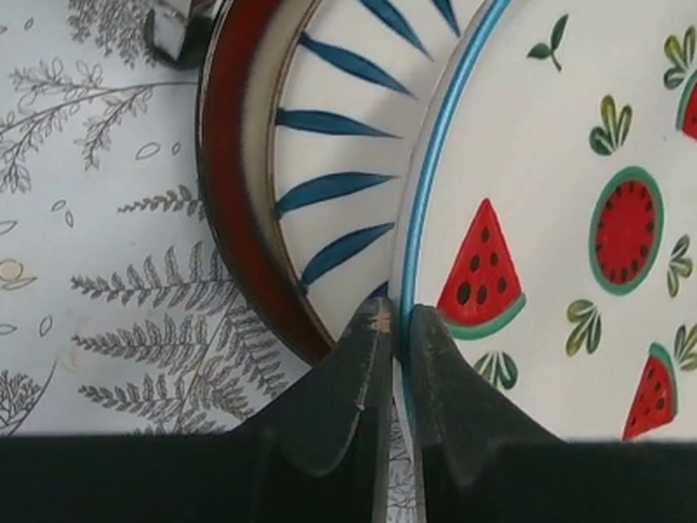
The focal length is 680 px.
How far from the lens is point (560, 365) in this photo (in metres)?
0.203

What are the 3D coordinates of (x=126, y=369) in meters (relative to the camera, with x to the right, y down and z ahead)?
(-0.077, 0.037, 0.245)

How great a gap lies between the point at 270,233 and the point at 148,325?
0.058 metres

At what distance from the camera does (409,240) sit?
14.5 centimetres

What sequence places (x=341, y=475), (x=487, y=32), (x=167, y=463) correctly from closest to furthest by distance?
(x=167, y=463) < (x=341, y=475) < (x=487, y=32)

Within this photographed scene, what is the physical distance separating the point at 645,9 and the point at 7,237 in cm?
21.1

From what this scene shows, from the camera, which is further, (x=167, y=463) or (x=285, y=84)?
(x=285, y=84)

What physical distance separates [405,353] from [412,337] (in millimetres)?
11

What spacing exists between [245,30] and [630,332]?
16.1cm

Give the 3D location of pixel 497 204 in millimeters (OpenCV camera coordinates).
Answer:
(39, -15, 176)

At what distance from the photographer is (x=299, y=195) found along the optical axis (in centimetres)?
21.2

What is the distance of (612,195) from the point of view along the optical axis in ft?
0.665

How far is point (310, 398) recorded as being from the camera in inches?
3.63

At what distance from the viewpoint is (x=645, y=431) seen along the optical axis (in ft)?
0.751

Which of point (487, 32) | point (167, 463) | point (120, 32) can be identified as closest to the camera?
point (167, 463)

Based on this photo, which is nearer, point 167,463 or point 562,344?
point 167,463

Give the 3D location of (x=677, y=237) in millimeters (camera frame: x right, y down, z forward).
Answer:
(113, -8, 225)

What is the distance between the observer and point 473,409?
3.43 inches

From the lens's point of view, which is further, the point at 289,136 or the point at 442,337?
the point at 289,136

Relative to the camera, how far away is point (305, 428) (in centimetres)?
8.2

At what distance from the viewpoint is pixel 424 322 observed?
13.1cm

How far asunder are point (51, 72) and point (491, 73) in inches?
5.83

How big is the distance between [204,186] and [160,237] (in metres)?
0.034
